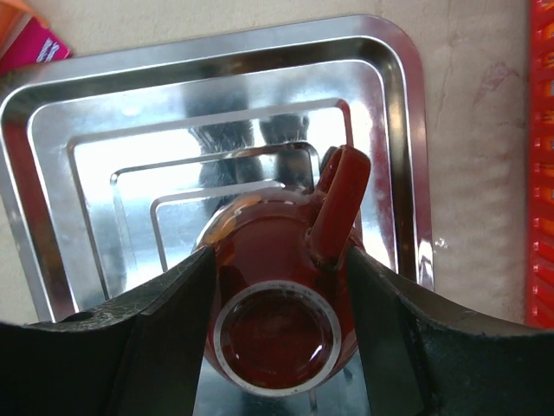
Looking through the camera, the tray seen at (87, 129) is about 208 millimeters away.
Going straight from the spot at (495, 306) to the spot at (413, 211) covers 95 millimeters.
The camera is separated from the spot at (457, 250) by 223 millimeters.
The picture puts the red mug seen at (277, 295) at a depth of 137 millimeters.
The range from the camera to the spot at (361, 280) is 119 millimeters.
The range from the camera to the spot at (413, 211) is 210 millimeters.
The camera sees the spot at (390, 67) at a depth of 195 millimeters.
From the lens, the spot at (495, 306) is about 232 millimeters away.
